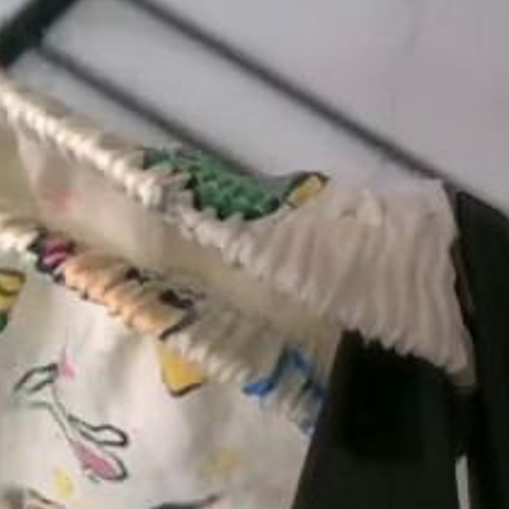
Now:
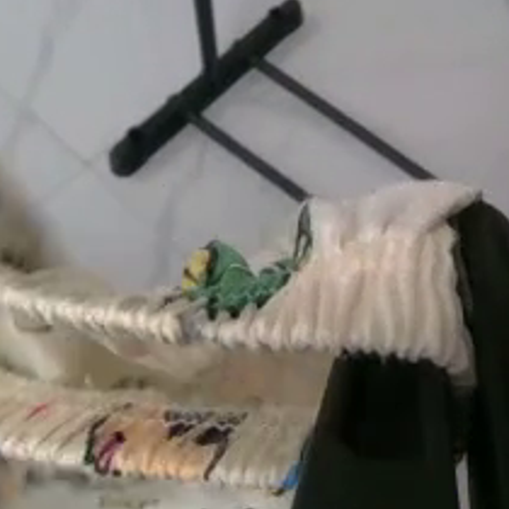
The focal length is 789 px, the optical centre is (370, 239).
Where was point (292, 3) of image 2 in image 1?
out of view
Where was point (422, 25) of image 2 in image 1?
out of view
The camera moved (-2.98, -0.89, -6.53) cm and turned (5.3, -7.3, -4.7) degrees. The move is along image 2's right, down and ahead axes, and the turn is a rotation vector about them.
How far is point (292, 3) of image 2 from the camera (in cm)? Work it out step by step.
Same point in image 1: out of view, so can't triangulate
Estimated depth ≈ 127.0 cm
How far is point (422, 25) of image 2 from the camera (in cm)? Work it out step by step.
Same point in image 1: out of view, so can't triangulate
Estimated depth ≈ 132.8 cm
